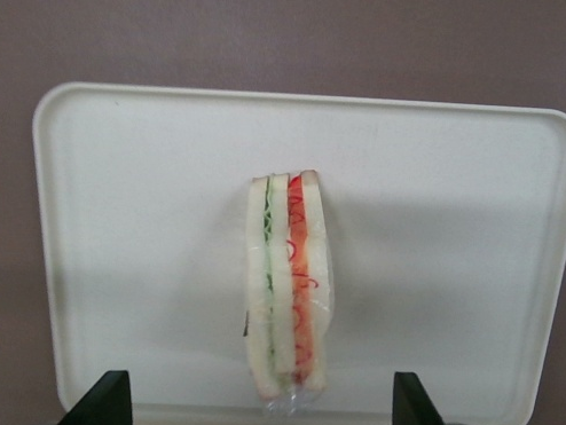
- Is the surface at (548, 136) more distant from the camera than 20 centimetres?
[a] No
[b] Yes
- [b]
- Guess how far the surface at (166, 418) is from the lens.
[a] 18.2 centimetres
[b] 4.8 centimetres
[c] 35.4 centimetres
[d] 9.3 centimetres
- [c]
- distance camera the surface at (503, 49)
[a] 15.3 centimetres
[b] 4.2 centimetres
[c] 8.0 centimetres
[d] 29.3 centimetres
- [d]
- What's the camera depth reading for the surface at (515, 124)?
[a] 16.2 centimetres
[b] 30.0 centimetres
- [b]
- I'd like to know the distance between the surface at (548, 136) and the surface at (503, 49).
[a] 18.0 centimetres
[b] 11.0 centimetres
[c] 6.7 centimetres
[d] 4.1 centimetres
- [c]
